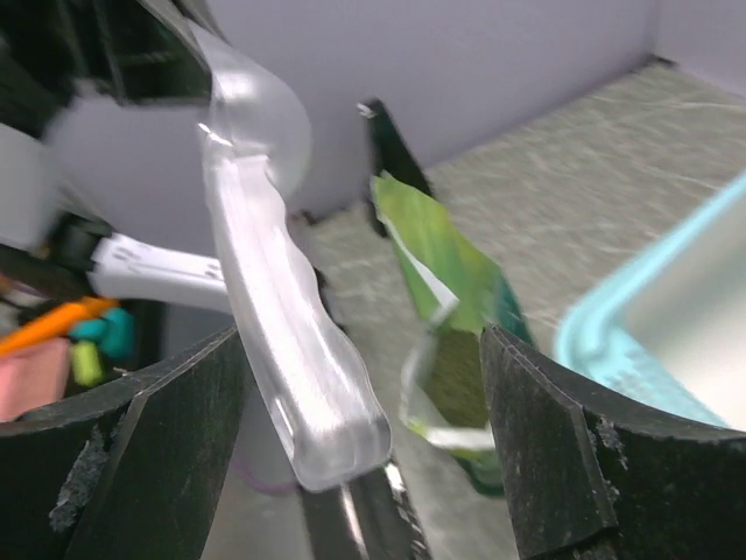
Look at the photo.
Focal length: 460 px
Q: Which direction and how far sideways to align the fingertips with the open green bag at (449, 293), in m?
A: 0.050 meters to the right
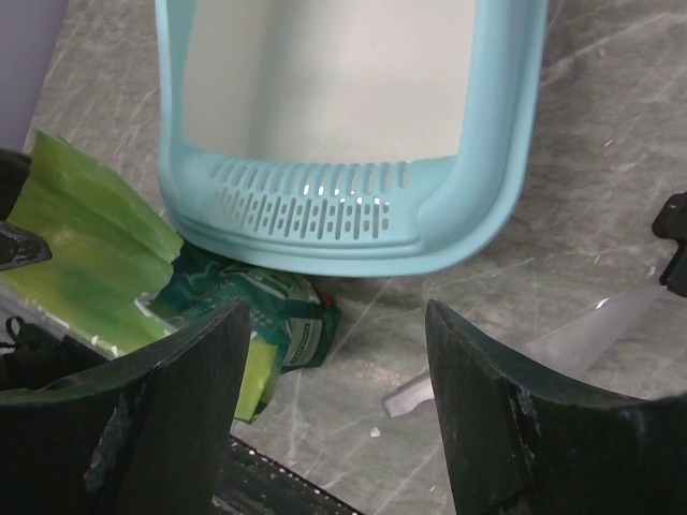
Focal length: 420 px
Q: Which direction and how far sideways to align the fingertips with the bag at (274, 306), in m?
A: 0.055 meters to the left
